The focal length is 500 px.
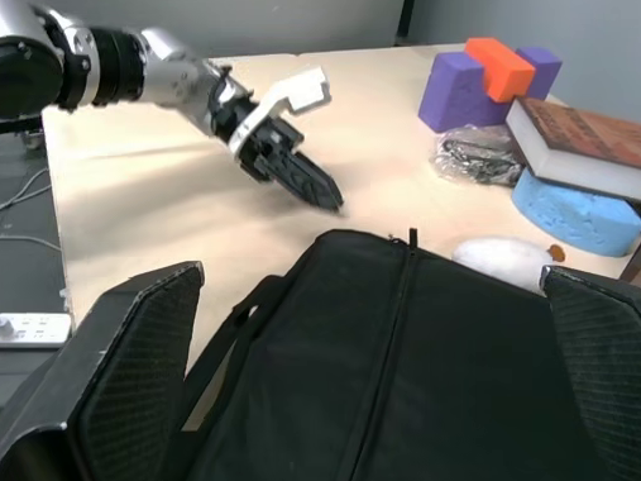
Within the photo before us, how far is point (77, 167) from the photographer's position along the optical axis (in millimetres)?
492

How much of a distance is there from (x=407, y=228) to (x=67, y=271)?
30.7 centimetres

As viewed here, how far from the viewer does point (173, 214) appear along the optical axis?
458mm

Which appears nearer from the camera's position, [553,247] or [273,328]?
[273,328]

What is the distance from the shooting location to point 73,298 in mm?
375

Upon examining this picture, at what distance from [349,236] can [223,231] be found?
114 millimetres

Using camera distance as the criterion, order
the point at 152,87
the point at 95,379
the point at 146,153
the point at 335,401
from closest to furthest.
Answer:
the point at 95,379
the point at 335,401
the point at 152,87
the point at 146,153

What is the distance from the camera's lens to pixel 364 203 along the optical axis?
51.9 cm

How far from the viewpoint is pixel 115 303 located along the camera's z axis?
0.252ft

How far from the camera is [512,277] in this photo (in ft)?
1.432

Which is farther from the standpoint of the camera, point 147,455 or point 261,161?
point 261,161

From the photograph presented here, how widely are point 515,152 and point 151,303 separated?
0.591 metres

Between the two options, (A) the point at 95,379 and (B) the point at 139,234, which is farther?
(B) the point at 139,234

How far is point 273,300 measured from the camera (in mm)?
376

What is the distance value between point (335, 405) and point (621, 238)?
38.0 cm

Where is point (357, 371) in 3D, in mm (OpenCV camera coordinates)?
(25, 87, 331)

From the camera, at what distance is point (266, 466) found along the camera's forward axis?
0.918 feet

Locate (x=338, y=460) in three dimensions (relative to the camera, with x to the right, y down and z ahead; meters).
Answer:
(0.010, 0.125, 0.285)

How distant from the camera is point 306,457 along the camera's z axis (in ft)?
0.935

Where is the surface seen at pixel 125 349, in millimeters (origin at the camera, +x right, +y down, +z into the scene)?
(-27, 15, 69)

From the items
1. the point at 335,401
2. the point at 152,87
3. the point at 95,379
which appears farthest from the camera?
the point at 152,87

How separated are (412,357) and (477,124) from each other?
1.451 ft

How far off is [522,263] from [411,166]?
0.200m
